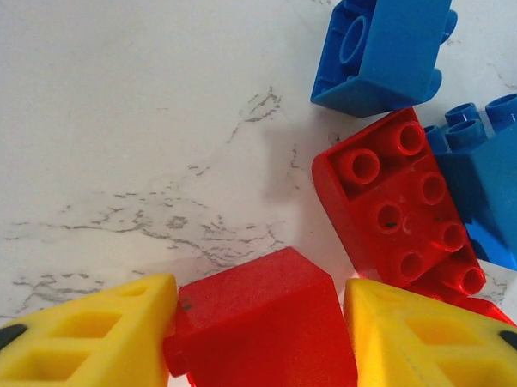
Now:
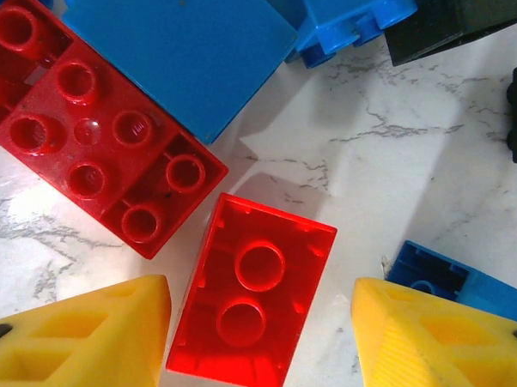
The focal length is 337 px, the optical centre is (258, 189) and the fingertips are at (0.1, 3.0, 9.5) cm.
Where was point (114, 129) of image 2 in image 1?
[443, 233]
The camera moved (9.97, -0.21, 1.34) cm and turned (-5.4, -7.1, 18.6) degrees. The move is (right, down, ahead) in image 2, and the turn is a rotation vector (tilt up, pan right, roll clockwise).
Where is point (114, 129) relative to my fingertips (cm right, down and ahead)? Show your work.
In image 1: (443, 233)
Lens distortion: small
Corrected for the turn = (443, 233) rotated by (5.4, 7.1, -18.6) degrees = (501, 130)
Parallax in x = 501 - 114 = 387 px
Pixels from centre = 501 - 258 = 243 px
Depth = (focal length * move right - pixels from centre * move ahead) / parallax = (337 * 9.97 - 243 * 1.34) / 387 = (3359.89 - 325.62) / 387 = 3034.27 / 387 = 7.8 cm
Right of the camera = (x - centre x) * depth / focal length = (114 - 258) * 7.8 / 337 = -3.3 cm
Down from the camera = (y - centre y) * depth / focal length = (129 - 189) * 7.8 / 337 = -1.4 cm
From the fingertips = (right, down, depth) - fingertips = (-3.3, -1.4, 7.8) - (0.1, 3.0, 9.5) = (-3.4, -4.4, -1.7) cm
Is that point where the fingertips would close? no
